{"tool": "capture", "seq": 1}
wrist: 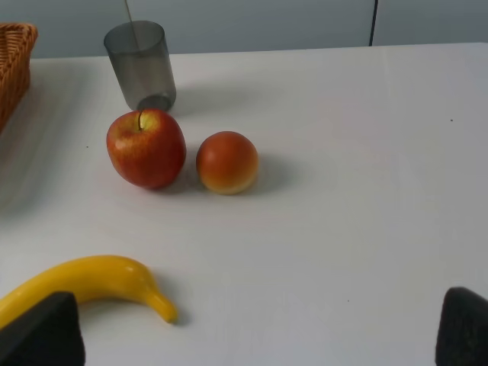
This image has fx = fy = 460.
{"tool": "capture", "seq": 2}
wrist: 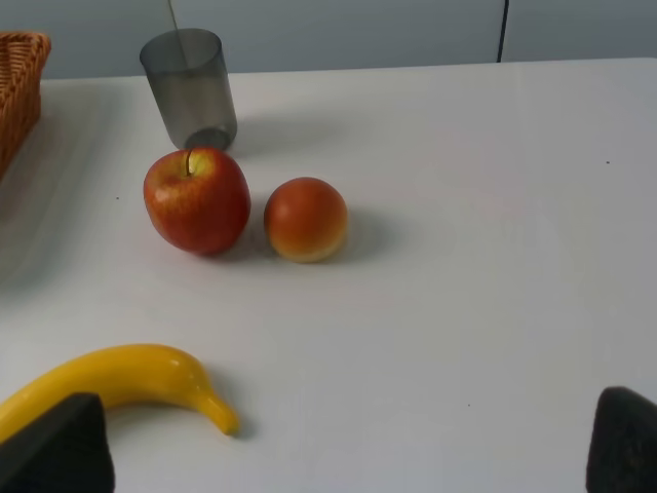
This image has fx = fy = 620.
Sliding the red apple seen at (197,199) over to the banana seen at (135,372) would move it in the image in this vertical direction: down.
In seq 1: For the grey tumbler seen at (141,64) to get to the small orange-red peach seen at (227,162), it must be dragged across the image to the right.
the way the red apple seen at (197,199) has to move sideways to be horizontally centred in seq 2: right.
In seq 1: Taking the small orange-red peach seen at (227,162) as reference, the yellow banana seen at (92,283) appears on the left side in the photo.
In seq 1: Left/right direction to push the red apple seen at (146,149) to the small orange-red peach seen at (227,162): right.
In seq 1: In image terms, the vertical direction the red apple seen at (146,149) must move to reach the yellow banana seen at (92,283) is down.
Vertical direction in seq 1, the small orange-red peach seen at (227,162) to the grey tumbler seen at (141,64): up.
